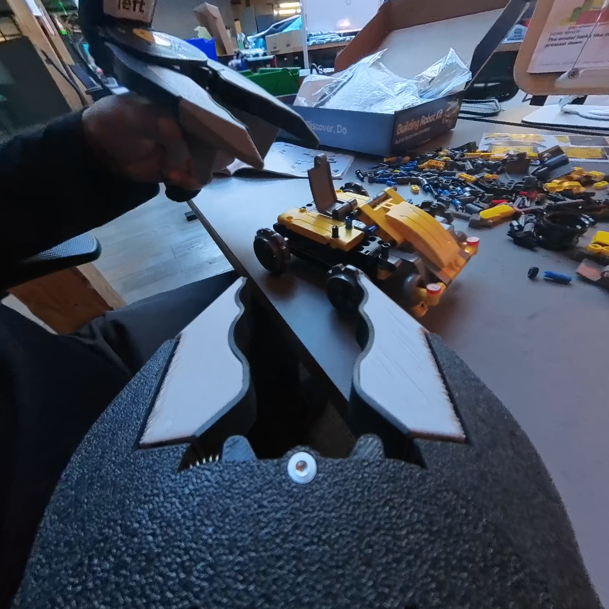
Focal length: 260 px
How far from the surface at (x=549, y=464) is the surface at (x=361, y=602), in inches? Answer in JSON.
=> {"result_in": 5.0}
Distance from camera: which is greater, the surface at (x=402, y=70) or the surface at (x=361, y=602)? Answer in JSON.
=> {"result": "surface at (x=402, y=70)"}
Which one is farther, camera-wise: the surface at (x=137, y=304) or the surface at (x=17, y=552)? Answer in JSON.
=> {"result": "surface at (x=137, y=304)"}
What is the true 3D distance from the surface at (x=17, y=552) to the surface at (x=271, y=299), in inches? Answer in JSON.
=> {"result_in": 7.5}
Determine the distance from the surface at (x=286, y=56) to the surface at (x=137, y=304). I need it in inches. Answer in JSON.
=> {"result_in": 146.8}
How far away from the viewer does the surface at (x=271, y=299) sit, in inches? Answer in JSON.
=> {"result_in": 8.0}
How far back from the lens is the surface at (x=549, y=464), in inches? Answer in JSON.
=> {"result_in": 4.4}
